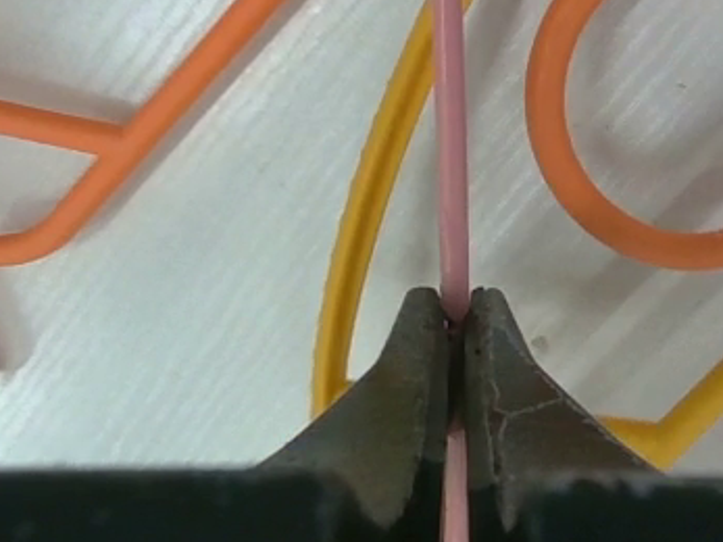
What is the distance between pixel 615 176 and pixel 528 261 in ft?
0.080

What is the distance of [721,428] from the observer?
0.180m

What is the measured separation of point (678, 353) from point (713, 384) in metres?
0.013

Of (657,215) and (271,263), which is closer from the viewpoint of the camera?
(657,215)

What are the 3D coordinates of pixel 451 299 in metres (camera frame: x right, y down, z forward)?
(0.014, 0.004, 0.137)

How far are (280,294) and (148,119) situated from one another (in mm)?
45

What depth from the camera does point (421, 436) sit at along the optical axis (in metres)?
0.087

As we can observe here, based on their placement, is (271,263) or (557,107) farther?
(271,263)

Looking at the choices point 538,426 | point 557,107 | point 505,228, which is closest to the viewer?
point 538,426

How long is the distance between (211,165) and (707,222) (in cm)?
9.9

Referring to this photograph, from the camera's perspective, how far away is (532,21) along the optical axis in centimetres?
16.0

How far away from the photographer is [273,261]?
19.1 centimetres

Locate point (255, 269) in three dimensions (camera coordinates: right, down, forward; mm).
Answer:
(-21, -1, 192)

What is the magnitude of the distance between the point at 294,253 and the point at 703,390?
0.085 m

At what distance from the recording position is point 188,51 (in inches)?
7.01

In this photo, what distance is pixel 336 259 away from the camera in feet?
0.547

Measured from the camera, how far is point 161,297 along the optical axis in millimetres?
200

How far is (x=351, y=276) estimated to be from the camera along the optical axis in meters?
0.167

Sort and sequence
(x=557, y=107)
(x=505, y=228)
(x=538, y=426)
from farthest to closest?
1. (x=505, y=228)
2. (x=557, y=107)
3. (x=538, y=426)

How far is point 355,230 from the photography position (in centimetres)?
16.3

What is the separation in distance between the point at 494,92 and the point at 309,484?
13.9 cm

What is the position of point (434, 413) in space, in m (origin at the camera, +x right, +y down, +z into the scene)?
(0.008, 0.015, 0.096)
